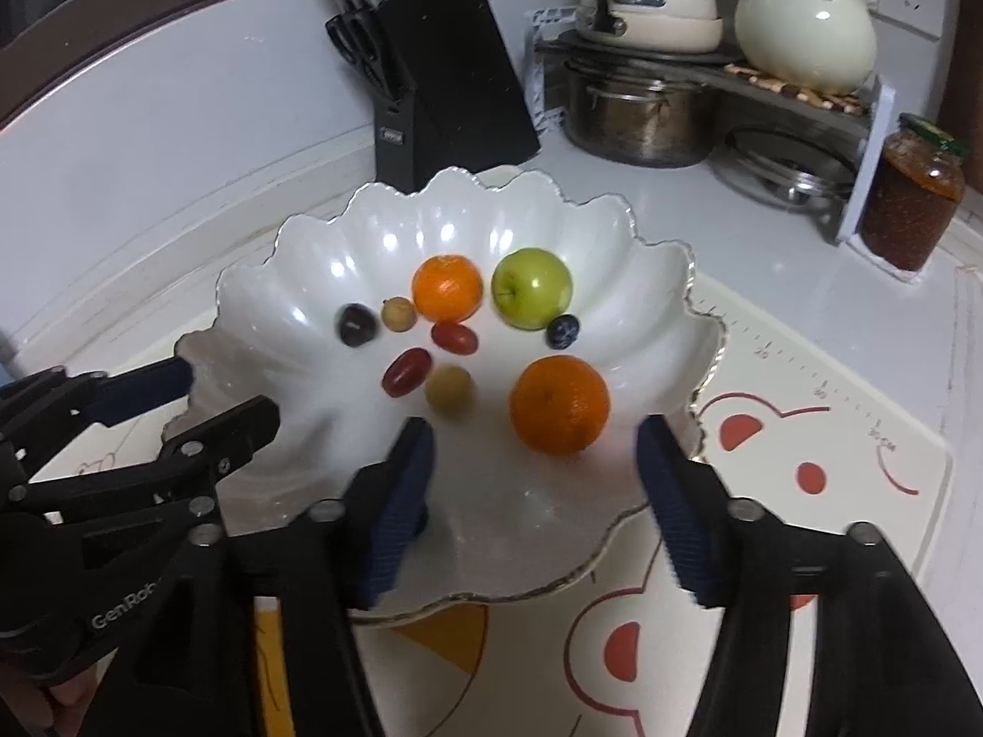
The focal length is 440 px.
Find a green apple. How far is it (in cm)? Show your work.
Pixel: (529, 280)
Endpoints: (499, 312), (562, 262)
Apparent size = sqrt((562 - 499)^2 + (312 - 262)^2) = 80 px
Real size ≈ 4.8 cm
Distance from the camera = focal length * real size / apparent size = 440 * 4.8 / 80 = 26.4 cm
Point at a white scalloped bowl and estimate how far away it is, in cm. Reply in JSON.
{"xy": [518, 521], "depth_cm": 18.0}
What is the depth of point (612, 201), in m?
0.268
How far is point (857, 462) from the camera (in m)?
0.197
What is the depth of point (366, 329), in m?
0.265
